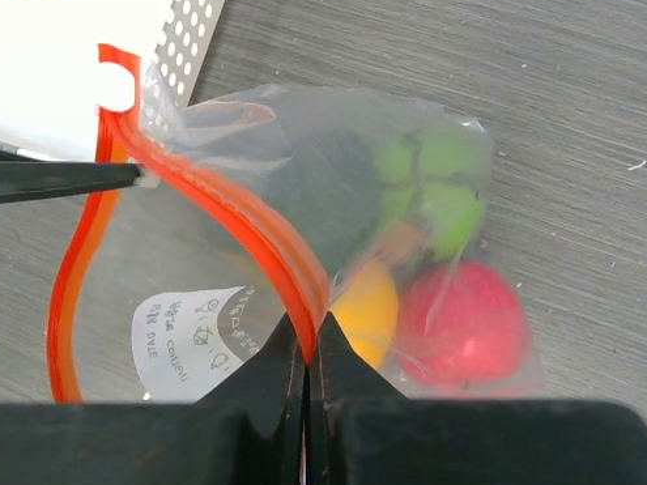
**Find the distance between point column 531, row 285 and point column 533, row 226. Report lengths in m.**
Around 0.040 meters

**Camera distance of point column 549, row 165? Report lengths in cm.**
Around 35.4 centimeters

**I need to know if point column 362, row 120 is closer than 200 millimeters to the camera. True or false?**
False

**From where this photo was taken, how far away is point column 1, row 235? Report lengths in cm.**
Around 40.0 centimeters

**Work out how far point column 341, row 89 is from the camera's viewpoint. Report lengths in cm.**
Around 37.6 centimeters

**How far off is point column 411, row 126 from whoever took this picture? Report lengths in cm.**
Around 36.6 centimeters

